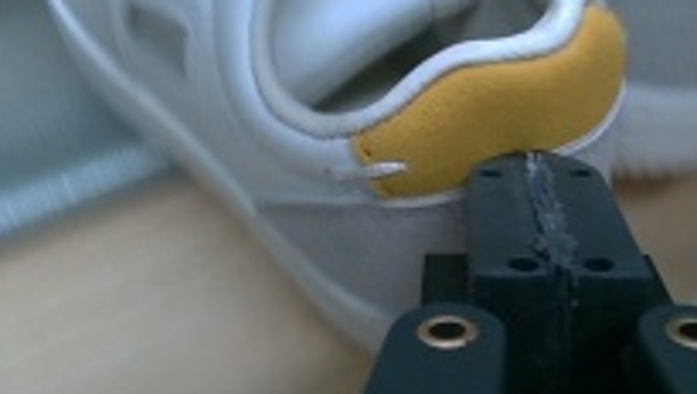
**Question:** I'd like to know which is nearer the camera: pixel (127, 123) or pixel (297, 205).
a) pixel (127, 123)
b) pixel (297, 205)
**Answer:** b

**Question:** Find the real distance, not the image one, between pixel (35, 127) and pixel (147, 263).
a) 0.077m
b) 0.050m
**Answer:** b

**Question:** Pixel (107, 263) further away than pixel (430, 361)?
a) No
b) Yes
**Answer:** b

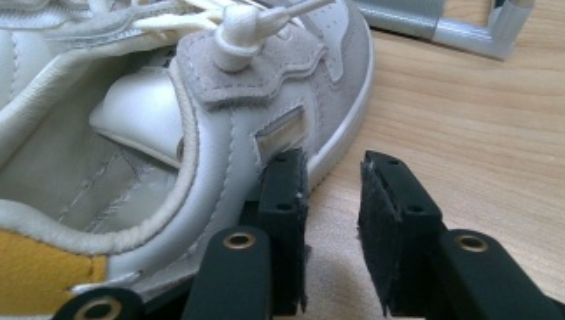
**Question:** I'd like to know which is nearer the camera: pixel (432, 317) or pixel (550, 168).
a) pixel (432, 317)
b) pixel (550, 168)
**Answer:** a

**Question:** Find the real distance, not the image one, between pixel (550, 168) and pixel (111, 49).
a) 0.088m
b) 0.154m
**Answer:** b

**Question:** Pixel (518, 74) further away than pixel (111, 49)?
a) Yes
b) No
**Answer:** a

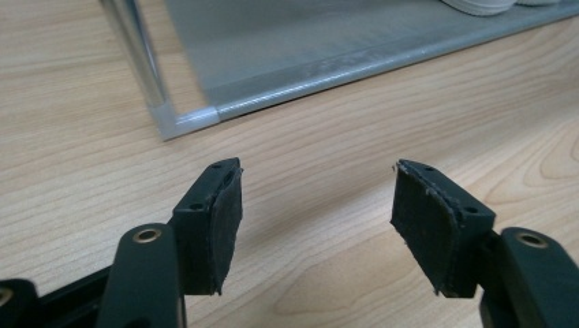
**Question:** I'd like to know which is nearer the camera: pixel (144, 137) or pixel (392, 101).
a) pixel (392, 101)
b) pixel (144, 137)
**Answer:** b

**Question:** Find the real distance, not the image one, between pixel (531, 159) and pixel (144, 137).
a) 0.046m
b) 0.238m
c) 0.080m
d) 0.138m
**Answer:** b

**Question:** Pixel (419, 90) further away than pixel (497, 52)?
a) Yes
b) No
**Answer:** b

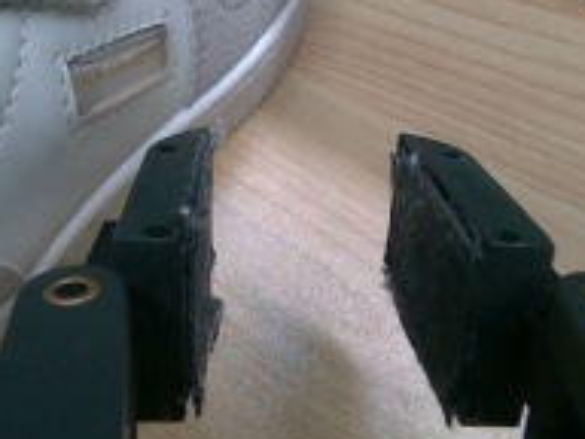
**Question:** I'd like to know which is nearer the camera: pixel (327, 248) or pixel (522, 96).
a) pixel (327, 248)
b) pixel (522, 96)
**Answer:** a

**Question:** Find the real distance, not the image one, between pixel (327, 248) and pixel (22, 83).
a) 0.134m
b) 0.068m
c) 0.264m
**Answer:** b

**Question:** Pixel (382, 272) further away than pixel (156, 217)?
a) Yes
b) No
**Answer:** a

